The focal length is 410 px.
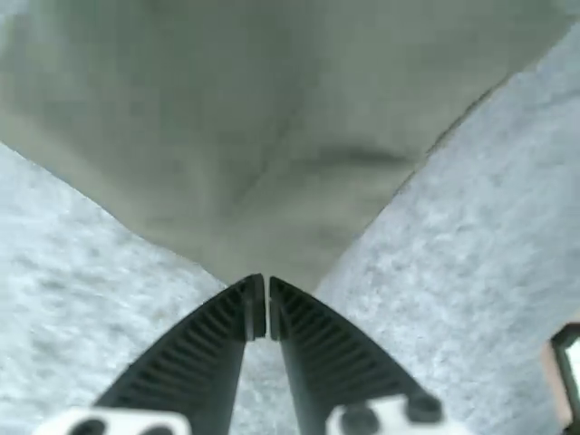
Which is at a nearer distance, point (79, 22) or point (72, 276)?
point (79, 22)

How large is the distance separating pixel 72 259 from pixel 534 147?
0.733 ft

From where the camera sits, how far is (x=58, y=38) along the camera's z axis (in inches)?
6.82

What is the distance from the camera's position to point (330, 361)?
3.70 inches

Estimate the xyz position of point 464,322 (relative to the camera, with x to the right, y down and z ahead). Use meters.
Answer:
(0.090, 0.053, 0.209)

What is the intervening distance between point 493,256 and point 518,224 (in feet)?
0.063

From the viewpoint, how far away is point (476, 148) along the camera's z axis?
0.606 ft

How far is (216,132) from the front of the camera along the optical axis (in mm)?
184

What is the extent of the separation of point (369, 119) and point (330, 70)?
2.7 cm

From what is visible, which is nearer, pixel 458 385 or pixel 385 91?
pixel 385 91

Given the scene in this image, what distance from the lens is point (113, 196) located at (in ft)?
0.631

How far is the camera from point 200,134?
184 millimetres

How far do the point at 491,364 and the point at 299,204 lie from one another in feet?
0.440

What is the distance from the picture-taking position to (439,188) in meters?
0.190

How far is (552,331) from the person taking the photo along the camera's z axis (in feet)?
0.689

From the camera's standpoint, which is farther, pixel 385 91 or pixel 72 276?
pixel 72 276

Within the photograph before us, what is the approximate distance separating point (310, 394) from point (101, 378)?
0.588 ft

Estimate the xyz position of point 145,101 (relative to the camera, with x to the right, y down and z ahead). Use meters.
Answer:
(-0.063, -0.051, 0.180)

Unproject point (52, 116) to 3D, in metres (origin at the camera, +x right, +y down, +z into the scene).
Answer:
(-0.105, -0.045, 0.182)

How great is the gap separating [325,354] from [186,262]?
12.1 cm

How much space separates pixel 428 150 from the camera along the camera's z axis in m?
0.185
